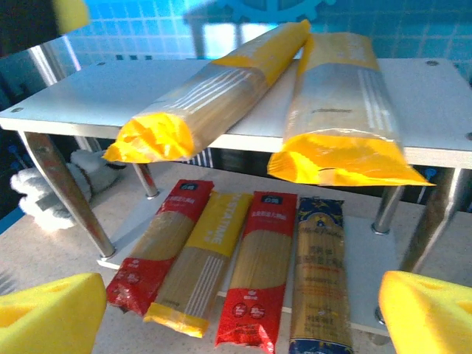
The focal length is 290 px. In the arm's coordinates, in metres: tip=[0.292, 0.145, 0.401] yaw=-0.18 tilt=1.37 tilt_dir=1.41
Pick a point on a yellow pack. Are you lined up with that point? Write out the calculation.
Yellow pack: pixel (181, 307)
Spot straight below the gripper: below the picture
Error right in the picture ≈ -0.110 m
Error up in the picture ≈ 0.155 m
Picture right, in the arm's axes = (cos(yaw), sin(yaw)) = (cos(-0.18), sin(-0.18)) = (0.984, -0.179)
Picture up, in the arm's axes = (-sin(yaw), cos(yaw)) = (0.179, 0.984)
Move = error right × picture right + error up × picture up = -0.110 × (0.984, -0.179) + 0.155 × (0.179, 0.984) = (-0.080, 0.172) m
Target = tip + move = (0.292, 0.145) + (-0.080, 0.172) = (0.212, 0.317) m
Distance to move = √((-0.080)² + 0.172²) = 0.190 m
Lined up (within 0.02 m)? 0.190 ≥ 0.02, so no
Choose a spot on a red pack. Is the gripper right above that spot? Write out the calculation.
Red pack: pixel (249, 321)
Spot straight below the gripper: below the picture
Error right in the picture ≈ -0.014 m
Error up in the picture ≈ 0.130 m
Picture right, in the arm's axes = (cos(yaw), sin(yaw)) = (cos(-0.18), sin(-0.18)) = (0.984, -0.179)
Picture up, in the arm's axes = (-sin(yaw), cos(yaw)) = (0.179, 0.984)
Move = error right × picture right + error up × picture up = -0.014 × (0.984, -0.179) + 0.130 × (0.179, 0.984) = (0.009, 0.130) m
Target = tip + move = (0.292, 0.145) + (0.009, 0.130) = (0.301, 0.275) m
Distance to move = √(0.009² + 0.130²) = 0.130 m
Lined up (within 0.02 m)? 0.130 ≥ 0.02, so no
